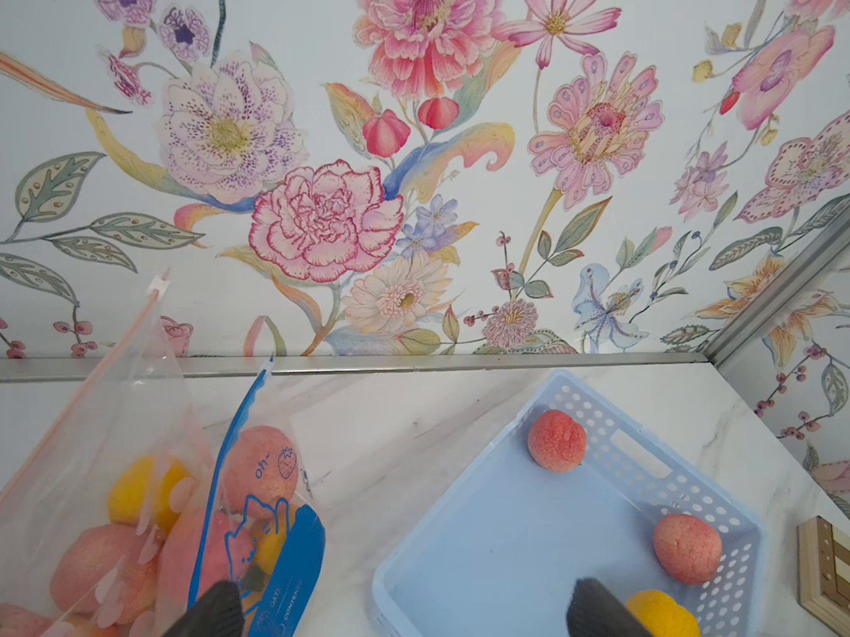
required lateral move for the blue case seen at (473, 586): right
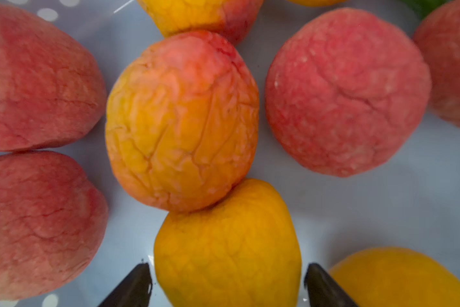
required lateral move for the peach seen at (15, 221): left
